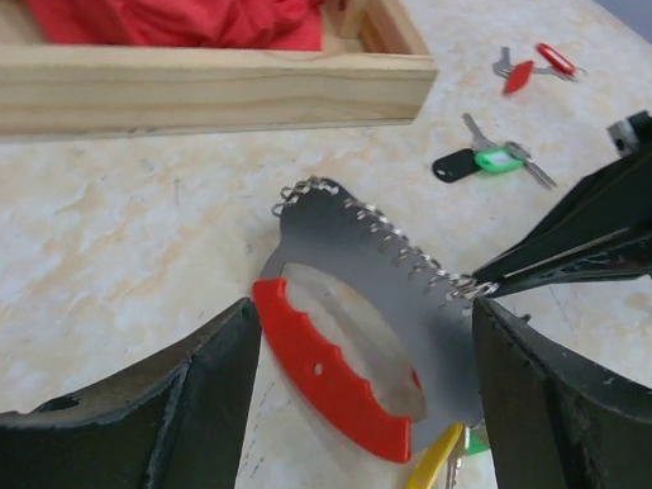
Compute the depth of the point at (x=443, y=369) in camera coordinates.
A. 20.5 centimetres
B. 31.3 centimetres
A. 20.5 centimetres
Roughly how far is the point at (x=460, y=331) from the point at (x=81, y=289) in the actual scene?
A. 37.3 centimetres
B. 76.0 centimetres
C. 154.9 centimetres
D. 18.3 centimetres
D. 18.3 centimetres
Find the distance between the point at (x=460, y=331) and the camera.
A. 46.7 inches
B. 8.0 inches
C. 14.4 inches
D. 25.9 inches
B. 8.0 inches
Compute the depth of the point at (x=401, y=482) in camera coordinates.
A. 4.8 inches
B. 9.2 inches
B. 9.2 inches
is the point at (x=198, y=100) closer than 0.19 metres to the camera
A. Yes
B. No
B. No
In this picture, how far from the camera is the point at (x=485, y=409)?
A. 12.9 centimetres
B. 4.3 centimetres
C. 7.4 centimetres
A. 12.9 centimetres
